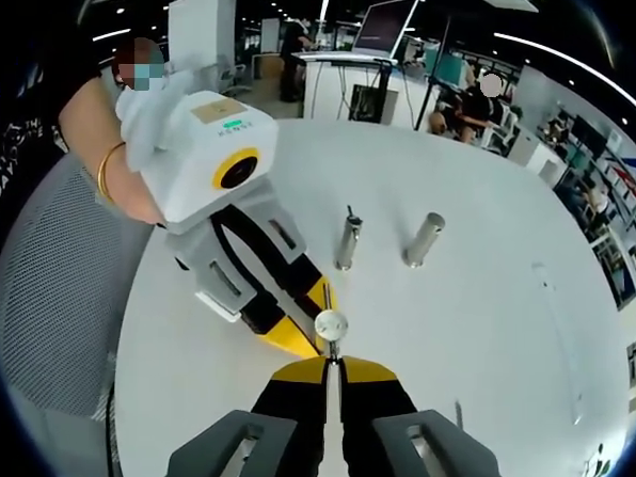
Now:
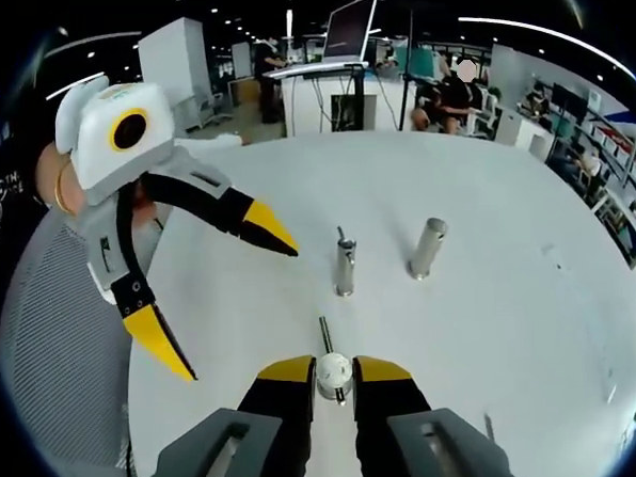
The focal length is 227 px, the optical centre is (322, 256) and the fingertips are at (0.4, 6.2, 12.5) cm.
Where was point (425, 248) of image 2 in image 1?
[422, 239]
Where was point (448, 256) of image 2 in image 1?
[442, 251]
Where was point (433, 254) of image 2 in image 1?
[429, 246]
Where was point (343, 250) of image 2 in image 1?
[350, 225]
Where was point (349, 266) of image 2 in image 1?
[353, 241]
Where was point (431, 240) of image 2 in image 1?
[428, 233]
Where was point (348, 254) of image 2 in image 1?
[354, 230]
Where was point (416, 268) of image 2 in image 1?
[411, 256]
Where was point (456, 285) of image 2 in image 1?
[444, 279]
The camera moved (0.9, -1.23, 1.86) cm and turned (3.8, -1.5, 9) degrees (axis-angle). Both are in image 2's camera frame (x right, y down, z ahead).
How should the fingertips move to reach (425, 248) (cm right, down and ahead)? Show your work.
Match in image 1: (422, 239)
Lens distortion: too large to triangulate
Depth by eye ≈ 18.5 cm
Right of the camera ≈ 9.1 cm
Down from the camera ≈ -0.8 cm
Offset = (right, down, depth) - fingertips = (9.1, -0.8, 18.5) - (0.4, 6.2, 12.5) = (8.7, -7.0, 6.0) cm
Would the fingertips close on that exact spot? no
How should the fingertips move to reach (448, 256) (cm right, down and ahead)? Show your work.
Match in image 1: (442, 251)
Lens distortion: too large to triangulate
Depth by eye ≈ 22.9 cm
Right of the camera ≈ 14.4 cm
Down from the camera ≈ 0.0 cm
Offset = (right, down, depth) - fingertips = (14.4, 0.0, 22.9) - (0.4, 6.2, 12.5) = (14.0, -6.2, 10.4) cm
Would the fingertips close on that exact spot? no
